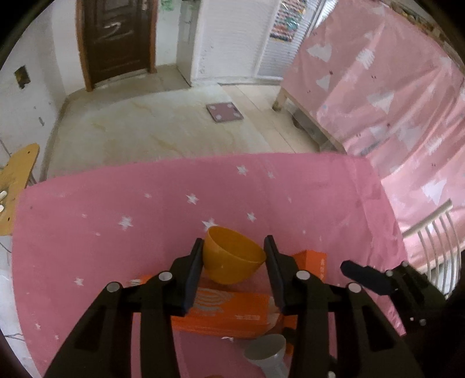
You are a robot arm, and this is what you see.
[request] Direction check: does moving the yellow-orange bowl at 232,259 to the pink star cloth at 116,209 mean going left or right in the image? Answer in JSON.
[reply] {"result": "left"}
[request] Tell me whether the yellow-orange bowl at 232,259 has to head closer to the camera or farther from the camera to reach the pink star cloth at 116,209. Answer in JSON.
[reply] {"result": "farther"}
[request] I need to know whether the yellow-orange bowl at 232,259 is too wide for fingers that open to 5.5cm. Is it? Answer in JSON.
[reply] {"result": false}
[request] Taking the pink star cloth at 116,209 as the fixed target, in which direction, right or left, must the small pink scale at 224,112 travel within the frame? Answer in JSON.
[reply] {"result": "left"}
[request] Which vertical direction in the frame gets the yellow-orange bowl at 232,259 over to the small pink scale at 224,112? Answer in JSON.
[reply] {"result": "up"}
